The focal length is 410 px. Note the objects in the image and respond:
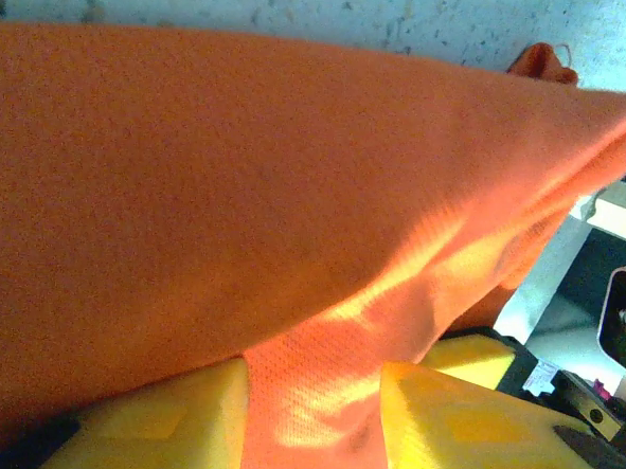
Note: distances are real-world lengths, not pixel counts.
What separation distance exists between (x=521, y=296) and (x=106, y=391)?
42.2 cm

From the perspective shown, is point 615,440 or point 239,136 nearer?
point 239,136

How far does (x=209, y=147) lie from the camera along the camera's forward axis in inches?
2.67

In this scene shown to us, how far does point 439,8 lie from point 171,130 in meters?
0.078

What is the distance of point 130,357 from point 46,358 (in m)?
0.013

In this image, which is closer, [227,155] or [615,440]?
[227,155]

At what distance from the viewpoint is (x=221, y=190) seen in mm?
71

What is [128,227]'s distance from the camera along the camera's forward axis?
6.4 cm

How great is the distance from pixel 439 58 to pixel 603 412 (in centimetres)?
17.1

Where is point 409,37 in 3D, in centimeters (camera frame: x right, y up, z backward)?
(2.3, 4.8, -10.0)

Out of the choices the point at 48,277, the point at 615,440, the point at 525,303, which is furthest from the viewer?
the point at 525,303

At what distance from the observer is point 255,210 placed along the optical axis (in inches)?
2.99

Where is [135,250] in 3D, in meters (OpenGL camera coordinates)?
(-0.028, -0.003, -0.065)

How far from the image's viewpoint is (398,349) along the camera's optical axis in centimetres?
13.1

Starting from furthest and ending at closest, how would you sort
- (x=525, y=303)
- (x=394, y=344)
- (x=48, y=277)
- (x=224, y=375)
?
(x=525, y=303)
(x=394, y=344)
(x=224, y=375)
(x=48, y=277)

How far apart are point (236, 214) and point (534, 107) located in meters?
0.090

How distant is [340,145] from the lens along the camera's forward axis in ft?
0.272

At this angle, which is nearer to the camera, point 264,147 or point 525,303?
point 264,147

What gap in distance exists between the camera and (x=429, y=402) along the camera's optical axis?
0.230 ft

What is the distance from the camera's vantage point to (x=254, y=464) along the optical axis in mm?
115

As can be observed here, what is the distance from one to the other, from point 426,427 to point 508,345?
0.159 m

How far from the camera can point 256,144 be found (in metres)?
0.072

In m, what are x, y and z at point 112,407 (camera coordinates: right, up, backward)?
(-0.033, -0.029, -0.068)
